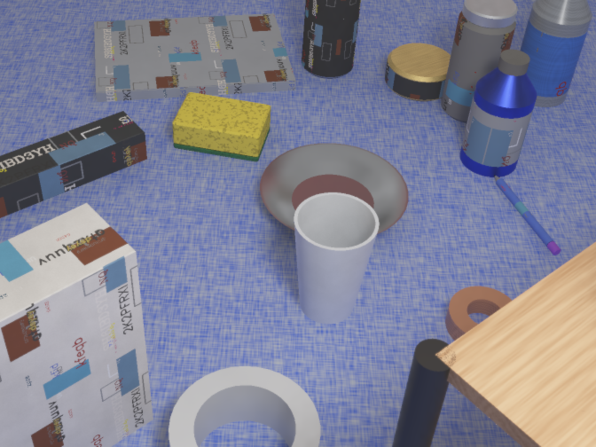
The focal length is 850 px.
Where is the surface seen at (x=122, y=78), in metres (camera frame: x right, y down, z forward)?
(-0.209, -0.173, 1.019)

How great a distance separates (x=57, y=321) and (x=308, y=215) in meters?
0.27

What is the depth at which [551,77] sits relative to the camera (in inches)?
40.10

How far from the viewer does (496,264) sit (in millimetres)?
843

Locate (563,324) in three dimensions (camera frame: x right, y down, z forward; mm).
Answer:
(123, 46, 395)

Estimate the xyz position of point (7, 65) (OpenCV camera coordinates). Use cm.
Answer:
(-35.8, -19.5, 105.1)

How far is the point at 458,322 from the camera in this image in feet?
2.50

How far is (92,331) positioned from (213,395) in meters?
0.12

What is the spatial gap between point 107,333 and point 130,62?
1.767 ft

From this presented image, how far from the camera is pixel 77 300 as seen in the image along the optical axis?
54.7 centimetres

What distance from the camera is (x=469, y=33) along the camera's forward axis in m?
0.94

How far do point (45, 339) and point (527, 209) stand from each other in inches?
21.13

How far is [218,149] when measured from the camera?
3.073 ft

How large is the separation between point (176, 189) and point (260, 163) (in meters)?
0.10

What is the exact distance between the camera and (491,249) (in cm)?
85.9

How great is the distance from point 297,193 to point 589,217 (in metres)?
0.31

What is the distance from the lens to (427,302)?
2.628 feet

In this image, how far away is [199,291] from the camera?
795 millimetres
